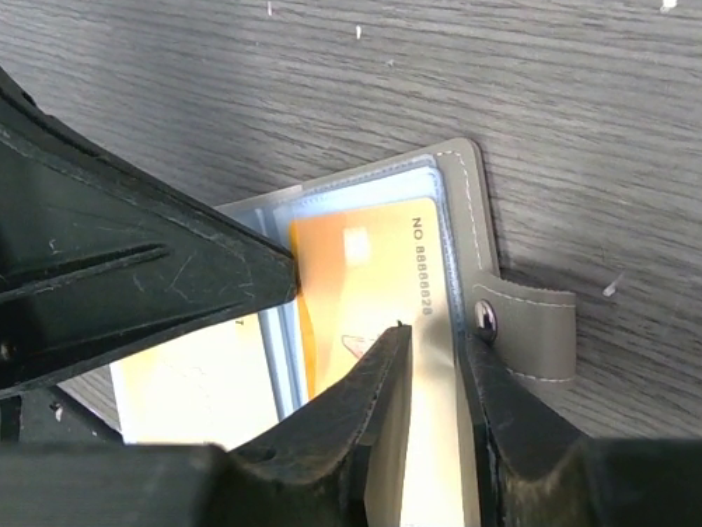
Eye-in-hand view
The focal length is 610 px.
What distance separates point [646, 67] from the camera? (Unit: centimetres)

11.9 centimetres

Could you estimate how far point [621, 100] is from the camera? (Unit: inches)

4.8 inches

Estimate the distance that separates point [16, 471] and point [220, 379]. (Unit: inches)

7.2 inches

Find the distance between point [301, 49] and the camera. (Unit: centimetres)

17.9 centimetres

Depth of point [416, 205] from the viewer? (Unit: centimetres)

15.6 centimetres

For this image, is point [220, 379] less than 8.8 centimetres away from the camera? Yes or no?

No

